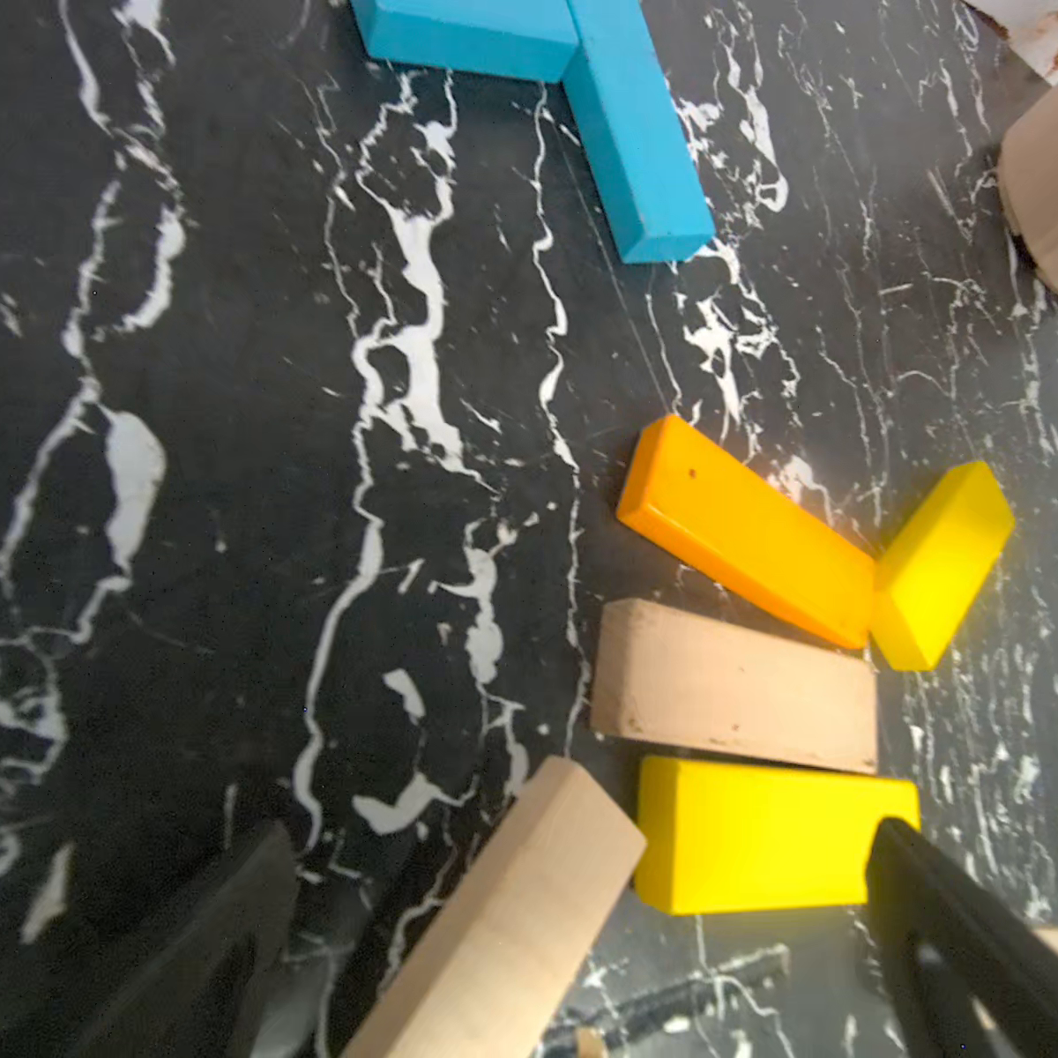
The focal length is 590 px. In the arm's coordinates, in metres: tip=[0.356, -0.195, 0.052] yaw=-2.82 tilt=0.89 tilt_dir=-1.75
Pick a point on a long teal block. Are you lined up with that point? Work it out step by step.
Long teal block: pixel (614, 78)
Going straight down, the gripper lands at: (504, 815)
Gap right in the image ≈ 0.020 m
Gap up in the image ≈ 0.181 m
Image right, in the arm's axes = (cos(yaw), sin(yaw)) = (cos(-2.82), sin(-2.82)) = (-0.949, -0.316)
Image up, in the arm's axes = (-sin(yaw), cos(yaw)) = (0.316, -0.949)
Move = gap right * image right + gap up * image up = 0.020 * (-0.949, -0.316) + 0.181 * (0.316, -0.949) = (0.038, -0.178) m
Goal = tip + move = (0.356, -0.195) + (0.038, -0.178) = (0.394, -0.373) m
Length of the move = sqrt(0.038^2 + (-0.178)^2) = 0.182 m
Lined up (within 0.02 m)? 0.182 >= 0.02, so no
